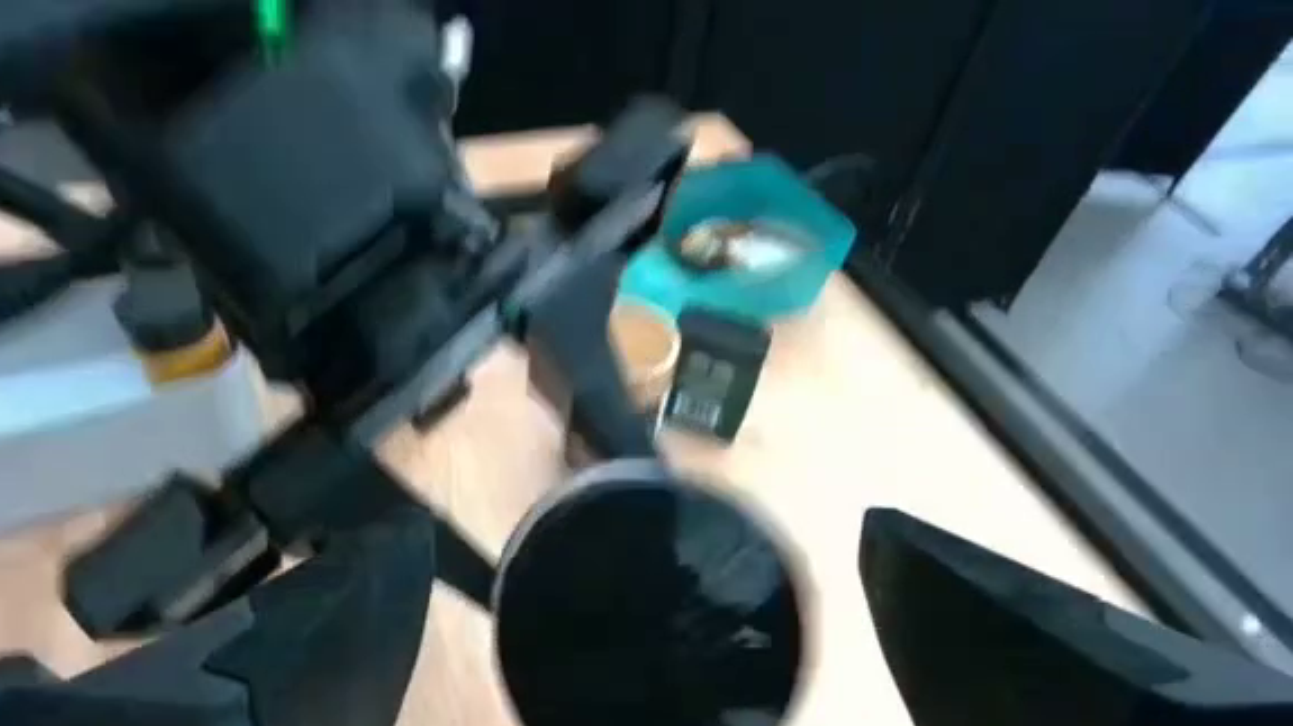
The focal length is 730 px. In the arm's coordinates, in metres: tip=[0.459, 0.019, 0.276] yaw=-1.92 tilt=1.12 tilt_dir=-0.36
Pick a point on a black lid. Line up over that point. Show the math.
Black lid: at (655, 630)
Where the gripper would land: (649, 531)
Error right in the picture ~ 0.000 m
Error up in the picture ~ -0.017 m
Picture right, in the arm's axes = (cos(yaw), sin(yaw)) = (cos(-1.92), sin(-1.92)) = (-0.342, -0.940)
Picture up, in the arm's axes = (-sin(yaw), cos(yaw)) = (0.940, -0.342)
Move = error right * picture right + error up * picture up = 0.000 * (-0.342, -0.940) + (-0.017) * (0.940, -0.342) = (-0.016, 0.006) m
Target = tip + move = (0.459, 0.019) + (-0.016, 0.006) = (0.443, 0.025) m
Length of the move = sqrt((-0.016)**2 + 0.006**2) = 0.017 m
Lined up to begin with (within 0.02 m)? 0.017 < 0.02, so yes
